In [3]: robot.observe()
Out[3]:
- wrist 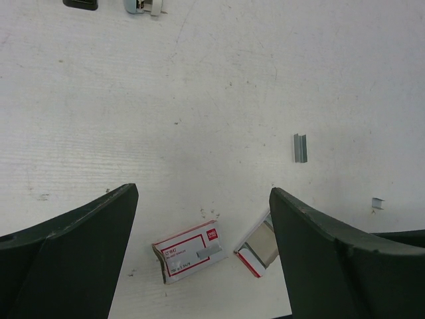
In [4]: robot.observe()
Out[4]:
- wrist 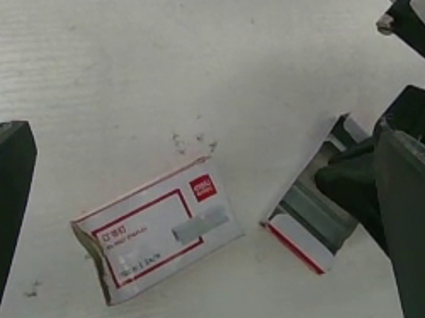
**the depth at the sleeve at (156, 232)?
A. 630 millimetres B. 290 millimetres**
B

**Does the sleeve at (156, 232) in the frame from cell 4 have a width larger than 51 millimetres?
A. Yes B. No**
B

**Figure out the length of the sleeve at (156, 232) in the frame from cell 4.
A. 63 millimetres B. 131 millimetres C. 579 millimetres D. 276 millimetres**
A

